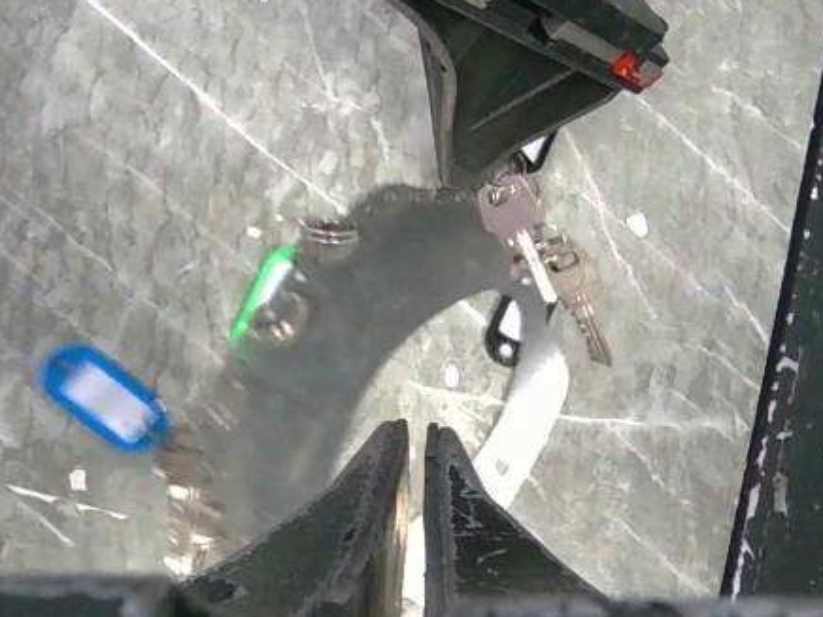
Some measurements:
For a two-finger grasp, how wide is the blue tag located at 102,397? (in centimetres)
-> 2.3 cm
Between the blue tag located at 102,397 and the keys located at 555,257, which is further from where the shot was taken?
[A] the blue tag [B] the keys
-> B
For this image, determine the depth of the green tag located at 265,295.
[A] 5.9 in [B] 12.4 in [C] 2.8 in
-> B
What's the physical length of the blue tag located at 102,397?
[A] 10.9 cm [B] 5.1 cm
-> B
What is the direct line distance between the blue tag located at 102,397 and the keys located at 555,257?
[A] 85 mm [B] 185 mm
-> B
